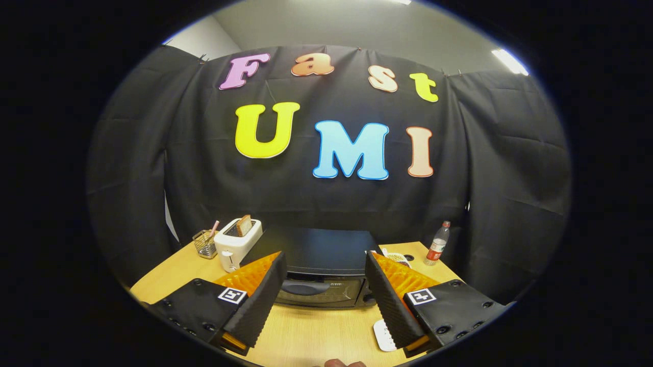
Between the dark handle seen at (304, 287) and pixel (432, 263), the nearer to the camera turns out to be the dark handle seen at (304, 287).
